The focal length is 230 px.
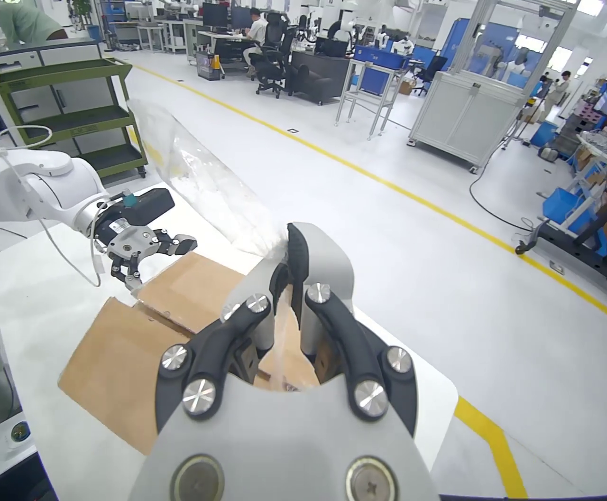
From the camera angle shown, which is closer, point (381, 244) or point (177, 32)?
point (381, 244)

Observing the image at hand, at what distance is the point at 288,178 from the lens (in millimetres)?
1982

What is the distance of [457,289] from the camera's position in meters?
1.393

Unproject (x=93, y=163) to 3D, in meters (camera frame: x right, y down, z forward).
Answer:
(-1.427, -0.603, 1.580)

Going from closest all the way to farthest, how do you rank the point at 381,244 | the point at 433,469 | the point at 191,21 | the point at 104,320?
the point at 104,320, the point at 433,469, the point at 381,244, the point at 191,21

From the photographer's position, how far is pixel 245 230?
0.390 feet

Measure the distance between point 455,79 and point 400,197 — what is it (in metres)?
1.667

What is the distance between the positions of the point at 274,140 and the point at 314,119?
1016mm

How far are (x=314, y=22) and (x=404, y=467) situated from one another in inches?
201.24

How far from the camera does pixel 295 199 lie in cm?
180.1

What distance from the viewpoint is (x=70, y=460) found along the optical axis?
1.021 ft

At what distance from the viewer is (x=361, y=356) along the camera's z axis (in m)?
0.067

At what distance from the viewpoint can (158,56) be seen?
15.003ft

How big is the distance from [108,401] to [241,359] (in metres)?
0.278

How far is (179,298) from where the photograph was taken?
1.077 ft

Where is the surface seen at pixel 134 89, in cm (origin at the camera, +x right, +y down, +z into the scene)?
(-221.0, -222.8, 305.6)

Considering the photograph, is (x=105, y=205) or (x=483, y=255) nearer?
(x=105, y=205)

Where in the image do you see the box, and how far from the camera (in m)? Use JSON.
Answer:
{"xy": [142, 341], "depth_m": 0.280}
